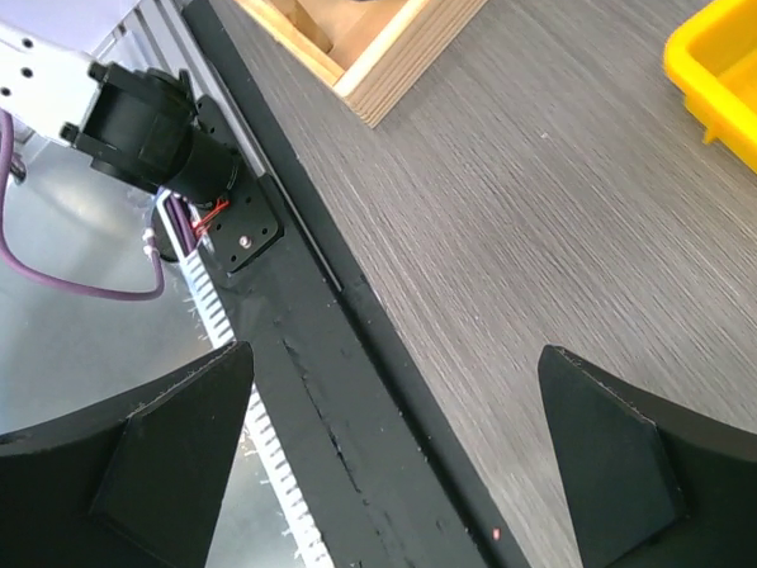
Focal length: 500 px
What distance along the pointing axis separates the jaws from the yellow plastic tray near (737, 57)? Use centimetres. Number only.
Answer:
23.7
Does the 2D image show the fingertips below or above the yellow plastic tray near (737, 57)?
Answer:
below
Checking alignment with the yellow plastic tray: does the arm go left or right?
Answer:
right
